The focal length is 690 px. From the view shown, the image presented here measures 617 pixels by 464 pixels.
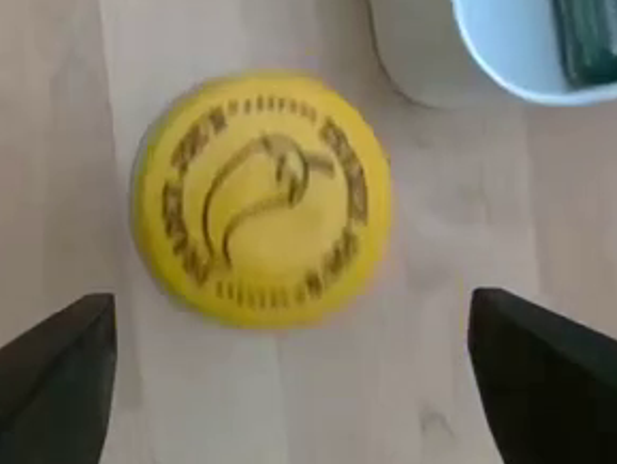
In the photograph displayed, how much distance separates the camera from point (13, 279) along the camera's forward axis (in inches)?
8.59

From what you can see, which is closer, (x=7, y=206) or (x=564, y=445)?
(x=564, y=445)

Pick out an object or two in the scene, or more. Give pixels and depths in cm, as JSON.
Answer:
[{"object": "yellow-lidded jar", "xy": [263, 202], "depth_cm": 12.3}]

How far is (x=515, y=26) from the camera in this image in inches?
9.48

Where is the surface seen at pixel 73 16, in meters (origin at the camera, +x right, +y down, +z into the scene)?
(-0.077, -0.071, 0.217)

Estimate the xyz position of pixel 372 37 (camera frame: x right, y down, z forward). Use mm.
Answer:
(21, -66, 237)

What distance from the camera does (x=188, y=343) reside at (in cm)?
23.1

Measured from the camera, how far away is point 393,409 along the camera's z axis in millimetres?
246

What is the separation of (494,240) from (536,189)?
0.023 m

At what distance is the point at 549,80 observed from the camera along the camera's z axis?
0.799 feet

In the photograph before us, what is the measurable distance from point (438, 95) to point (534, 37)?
0.050 m

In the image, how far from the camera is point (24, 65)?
0.215m

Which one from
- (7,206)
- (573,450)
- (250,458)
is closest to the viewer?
(573,450)

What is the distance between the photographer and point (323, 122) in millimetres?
125

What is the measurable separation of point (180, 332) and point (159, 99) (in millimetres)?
78

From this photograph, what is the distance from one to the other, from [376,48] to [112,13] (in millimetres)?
89

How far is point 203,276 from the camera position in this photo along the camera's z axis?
0.403 ft
